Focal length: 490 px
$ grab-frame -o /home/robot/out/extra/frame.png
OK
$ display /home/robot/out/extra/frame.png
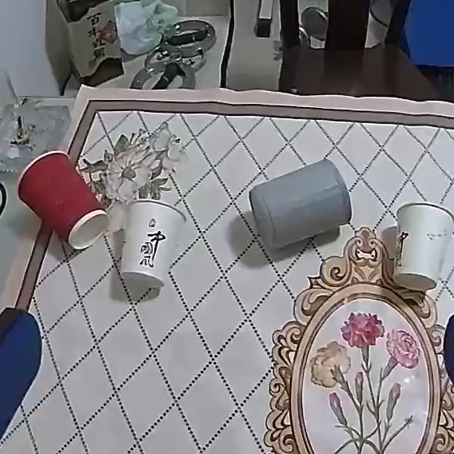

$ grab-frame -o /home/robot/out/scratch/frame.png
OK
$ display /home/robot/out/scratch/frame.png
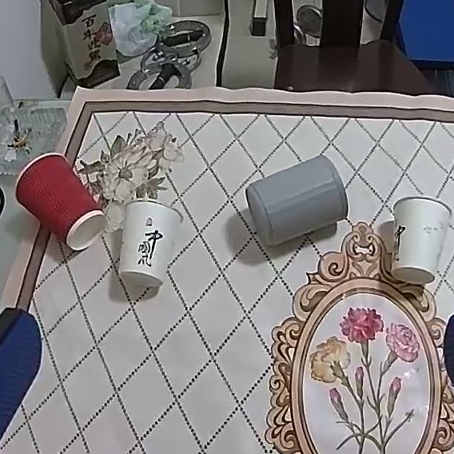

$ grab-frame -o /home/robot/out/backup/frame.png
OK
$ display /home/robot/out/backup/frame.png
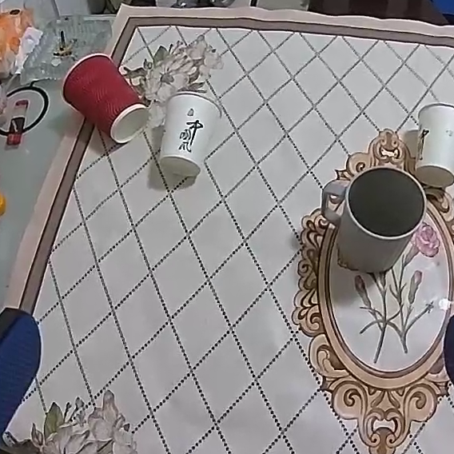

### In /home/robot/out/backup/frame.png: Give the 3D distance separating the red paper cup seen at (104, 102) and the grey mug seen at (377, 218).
Going straight from the red paper cup seen at (104, 102) to the grey mug seen at (377, 218) covers 0.366 m.

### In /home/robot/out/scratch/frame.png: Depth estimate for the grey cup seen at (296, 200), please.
The grey cup seen at (296, 200) appears at a camera distance of 0.547 m.

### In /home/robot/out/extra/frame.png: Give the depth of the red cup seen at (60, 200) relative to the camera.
Along the camera's viewing axis, the red cup seen at (60, 200) is 0.569 m out.

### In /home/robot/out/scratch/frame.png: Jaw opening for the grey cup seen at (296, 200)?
For the grey cup seen at (296, 200), the width is 0.114 m.

